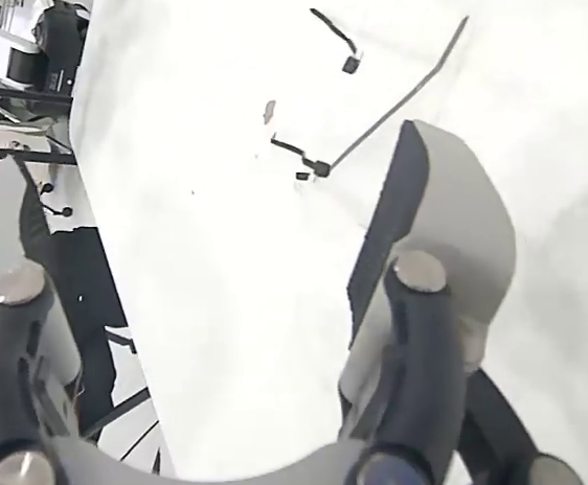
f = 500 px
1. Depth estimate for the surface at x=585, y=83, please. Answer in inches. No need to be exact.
5 in
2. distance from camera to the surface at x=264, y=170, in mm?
261 mm
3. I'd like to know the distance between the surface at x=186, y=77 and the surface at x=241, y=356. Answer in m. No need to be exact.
0.18 m
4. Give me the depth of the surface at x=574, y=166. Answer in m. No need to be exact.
0.14 m
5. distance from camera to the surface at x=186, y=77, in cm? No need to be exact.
34 cm
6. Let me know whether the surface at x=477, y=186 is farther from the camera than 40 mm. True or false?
True
